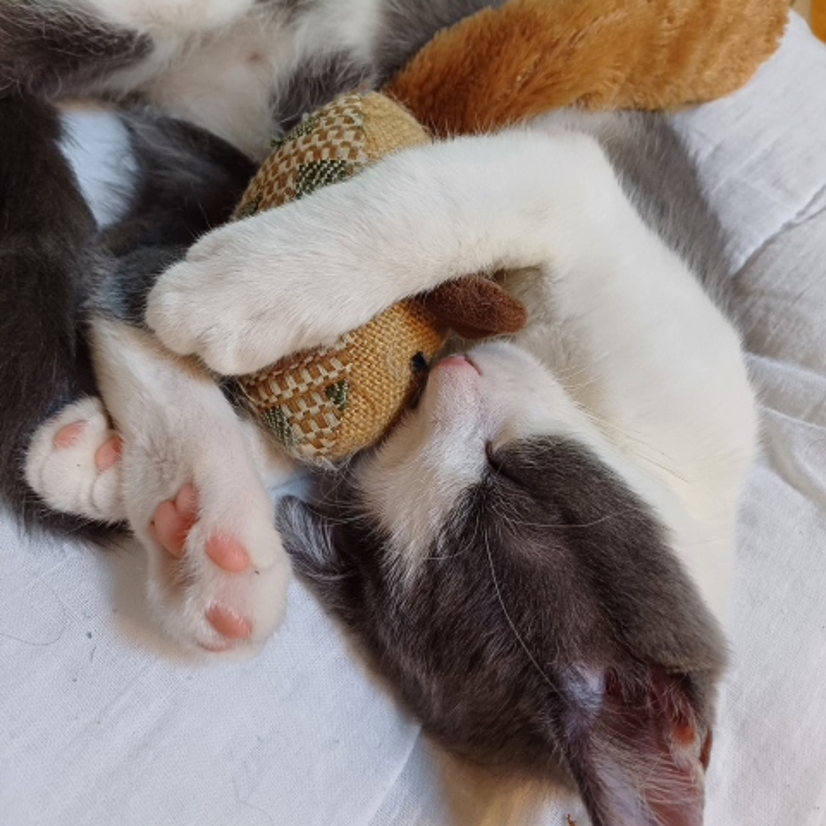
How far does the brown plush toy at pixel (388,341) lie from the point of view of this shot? Roughly 23.8 centimeters from the viewpoint.
